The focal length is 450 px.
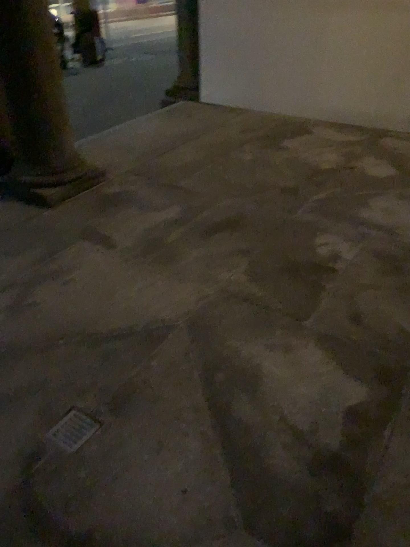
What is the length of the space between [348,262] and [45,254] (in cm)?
176

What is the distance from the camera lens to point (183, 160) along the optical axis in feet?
12.9

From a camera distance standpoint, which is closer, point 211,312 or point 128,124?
point 211,312

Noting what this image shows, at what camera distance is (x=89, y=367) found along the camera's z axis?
1920 millimetres

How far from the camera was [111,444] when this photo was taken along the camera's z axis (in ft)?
5.26

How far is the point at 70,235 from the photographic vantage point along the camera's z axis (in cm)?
287

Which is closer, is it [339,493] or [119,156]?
[339,493]

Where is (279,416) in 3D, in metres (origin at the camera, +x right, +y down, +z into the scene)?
(0.28, 0.56, 1.69)

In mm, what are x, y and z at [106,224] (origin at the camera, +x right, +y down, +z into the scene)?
(-642, -285, 2982)

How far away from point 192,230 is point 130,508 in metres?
1.79

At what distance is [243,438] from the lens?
1613mm

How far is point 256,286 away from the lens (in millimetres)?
2377

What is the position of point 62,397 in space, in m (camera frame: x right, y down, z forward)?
(-0.56, 0.51, 1.78)

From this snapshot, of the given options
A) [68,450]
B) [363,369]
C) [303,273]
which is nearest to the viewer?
[68,450]

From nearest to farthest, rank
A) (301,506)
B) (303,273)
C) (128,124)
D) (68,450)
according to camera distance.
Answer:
(301,506)
(68,450)
(303,273)
(128,124)

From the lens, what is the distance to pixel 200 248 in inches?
107

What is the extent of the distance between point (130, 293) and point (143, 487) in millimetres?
1076

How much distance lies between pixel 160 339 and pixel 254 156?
2424mm

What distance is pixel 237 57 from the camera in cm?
498

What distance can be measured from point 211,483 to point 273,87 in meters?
4.42

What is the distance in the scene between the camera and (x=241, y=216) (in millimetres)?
3053

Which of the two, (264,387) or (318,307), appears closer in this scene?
(264,387)

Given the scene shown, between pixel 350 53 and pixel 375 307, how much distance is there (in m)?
3.15
